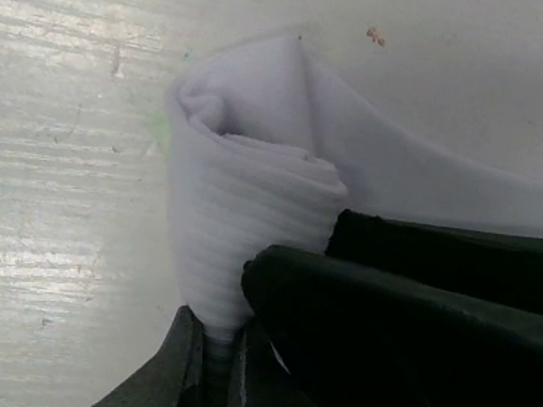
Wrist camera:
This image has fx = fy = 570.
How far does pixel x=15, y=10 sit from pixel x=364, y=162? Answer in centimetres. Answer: 10.2 centimetres.
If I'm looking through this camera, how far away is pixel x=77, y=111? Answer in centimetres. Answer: 15.5 centimetres.
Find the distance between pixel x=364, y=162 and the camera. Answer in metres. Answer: 0.167 metres.
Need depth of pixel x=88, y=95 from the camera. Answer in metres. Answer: 0.155 metres.
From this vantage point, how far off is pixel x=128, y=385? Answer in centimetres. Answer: 9.1 centimetres.
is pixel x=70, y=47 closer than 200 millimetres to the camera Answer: Yes.
